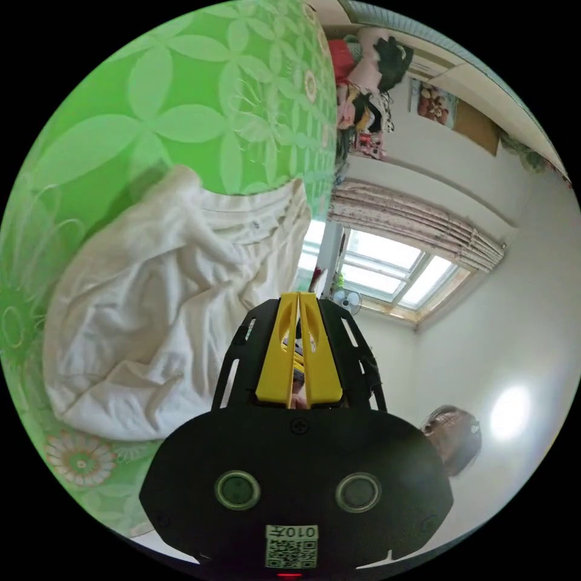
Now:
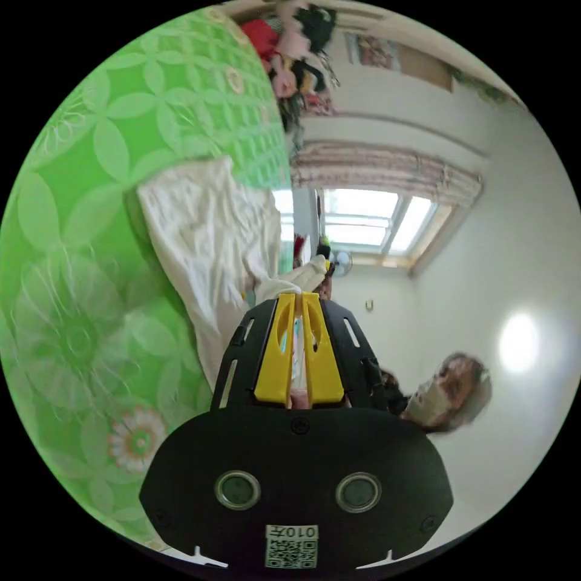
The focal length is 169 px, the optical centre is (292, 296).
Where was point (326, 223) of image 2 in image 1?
[345, 262]
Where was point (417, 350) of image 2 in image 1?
[406, 406]
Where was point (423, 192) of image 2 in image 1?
[446, 251]
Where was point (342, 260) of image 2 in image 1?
[352, 301]
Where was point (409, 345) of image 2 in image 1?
[399, 400]
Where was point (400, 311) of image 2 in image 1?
[398, 364]
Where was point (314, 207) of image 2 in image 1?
[337, 243]
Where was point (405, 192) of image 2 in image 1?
[429, 248]
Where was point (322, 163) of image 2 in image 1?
[357, 203]
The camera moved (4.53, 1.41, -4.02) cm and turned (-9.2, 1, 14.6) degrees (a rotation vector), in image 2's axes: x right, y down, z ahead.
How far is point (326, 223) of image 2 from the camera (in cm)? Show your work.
Match in image 1: (345, 262)
Lens distortion: small
Corrected for the turn = (345, 262) rotated by (9.2, -1, -14.6) degrees = (330, 220)
Disparity in x = 330 - 326 = 4 px, too small to triangulate
Depth by eye: about 264.4 cm
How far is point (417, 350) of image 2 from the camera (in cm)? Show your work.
Match in image 1: (406, 406)
Lens distortion: too large to triangulate
Depth by eye: about 254.2 cm
